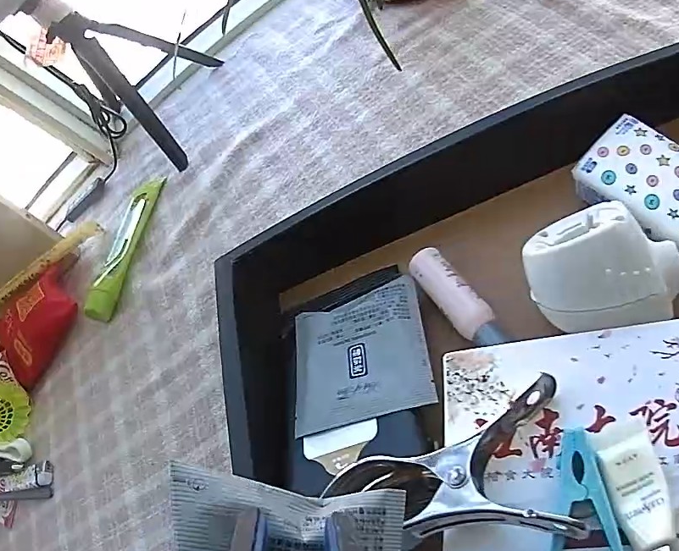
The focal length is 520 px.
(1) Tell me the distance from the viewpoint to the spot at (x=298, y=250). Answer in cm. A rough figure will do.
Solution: 30
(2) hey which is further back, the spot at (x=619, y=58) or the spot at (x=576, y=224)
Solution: spot at (x=619, y=58)
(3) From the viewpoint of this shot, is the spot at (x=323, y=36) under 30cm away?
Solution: no
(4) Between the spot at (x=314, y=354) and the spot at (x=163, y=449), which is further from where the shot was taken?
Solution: spot at (x=163, y=449)
